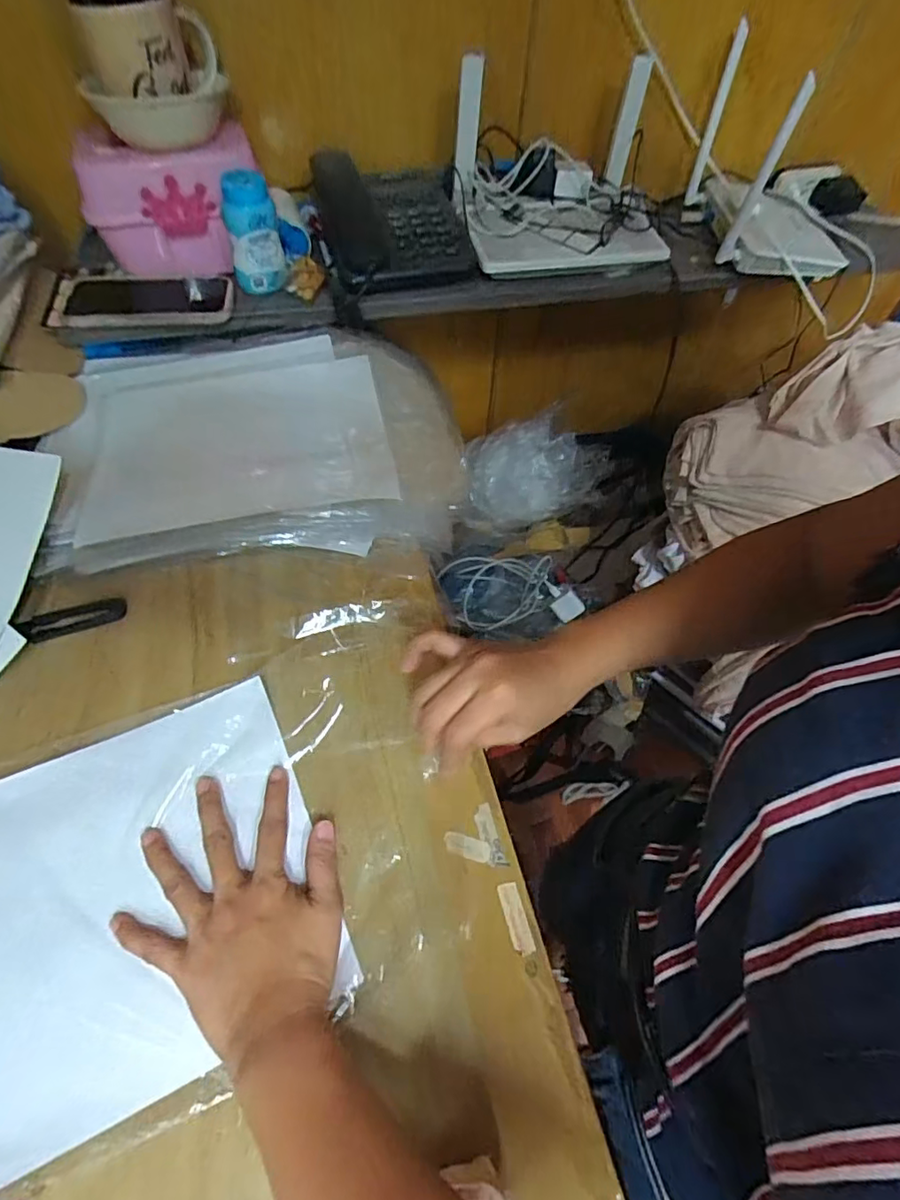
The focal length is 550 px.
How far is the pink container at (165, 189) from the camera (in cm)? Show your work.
Opposite edges: (72, 166), (257, 166)
Actual span parallel to the image plane ≈ 19.0 cm
Span in the image = 257 − 72 = 185 px
Distance from the camera = focal length × actual span ÷ span in the image = 550 × 19.0 ÷ 185 = 56.5 cm
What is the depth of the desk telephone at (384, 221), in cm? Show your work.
Opposite edges: (320, 223), (465, 224)
Actual span parallel to the image plane ≈ 16.1 cm
Span in the image = √((465 − 320)² + (224 − 223)²) = 145 px
Distance from the camera = focal length × actual span ÷ span in the image = 550 × 16.1 ÷ 145 = 61.1 cm
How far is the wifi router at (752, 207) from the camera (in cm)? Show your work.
Opposite edges: (742, 17), (787, 276)
Actual span parallel to the image plane ≈ 30.4 cm
Span in the image = √((787 − 742)² + (276 − 17)²) = 263 px
Distance from the camera = focal length × actual span ÷ span in the image = 550 × 30.4 ÷ 263 = 63.6 cm
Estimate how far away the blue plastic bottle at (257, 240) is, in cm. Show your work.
Opposite edges: (239, 169), (266, 295)
Actual span parallel to the image plane ≈ 13.0 cm
Span in the image = √((266 − 239)² + (295 − 169)²) = 129 px
Distance from the camera = focal length × actual span ÷ span in the image = 550 × 13.0 ÷ 129 = 55.4 cm
